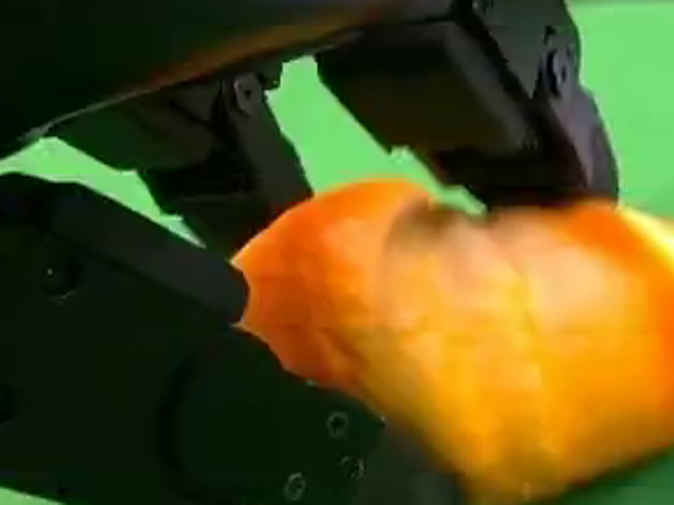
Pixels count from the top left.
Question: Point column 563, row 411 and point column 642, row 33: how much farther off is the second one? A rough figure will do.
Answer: By about 30 cm.

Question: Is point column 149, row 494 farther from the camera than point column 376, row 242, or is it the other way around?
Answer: I'd go with point column 376, row 242.

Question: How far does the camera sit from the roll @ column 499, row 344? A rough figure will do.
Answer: Roughly 13 cm from the viewpoint.

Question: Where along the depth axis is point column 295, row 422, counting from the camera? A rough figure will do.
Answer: I'd say 11 cm.

